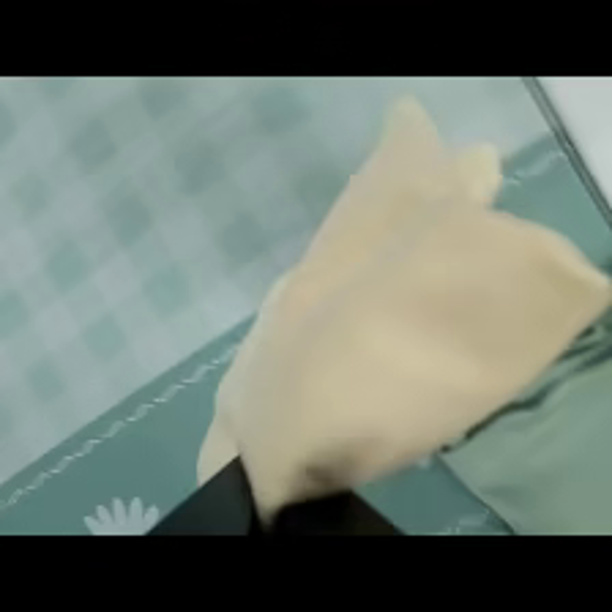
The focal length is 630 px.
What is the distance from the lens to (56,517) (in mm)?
635

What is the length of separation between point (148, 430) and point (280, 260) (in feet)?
0.673

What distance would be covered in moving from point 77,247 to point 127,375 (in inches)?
5.20

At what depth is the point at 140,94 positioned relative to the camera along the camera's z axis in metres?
0.569

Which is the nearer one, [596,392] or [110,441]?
[596,392]

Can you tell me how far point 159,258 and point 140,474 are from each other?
207 mm

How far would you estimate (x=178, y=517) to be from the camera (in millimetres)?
138

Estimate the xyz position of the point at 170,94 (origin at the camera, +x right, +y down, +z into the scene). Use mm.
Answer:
(-85, -221, 561)

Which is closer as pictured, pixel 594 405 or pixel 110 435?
pixel 594 405

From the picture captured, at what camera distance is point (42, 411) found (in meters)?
0.631

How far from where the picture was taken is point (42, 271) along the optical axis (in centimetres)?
61.5

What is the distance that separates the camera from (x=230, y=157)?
0.549 m

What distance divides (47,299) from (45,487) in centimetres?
19.2

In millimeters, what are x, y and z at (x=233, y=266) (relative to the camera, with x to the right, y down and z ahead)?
(-29, -66, 556)

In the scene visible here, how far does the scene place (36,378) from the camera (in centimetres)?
62.9

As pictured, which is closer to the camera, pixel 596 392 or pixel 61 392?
pixel 596 392

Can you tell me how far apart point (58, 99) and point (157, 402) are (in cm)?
30.2

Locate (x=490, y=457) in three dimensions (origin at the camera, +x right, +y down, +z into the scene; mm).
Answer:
(178, 93, 497)

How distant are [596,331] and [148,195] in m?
0.390

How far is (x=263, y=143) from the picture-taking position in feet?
1.768

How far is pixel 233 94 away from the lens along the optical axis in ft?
1.786
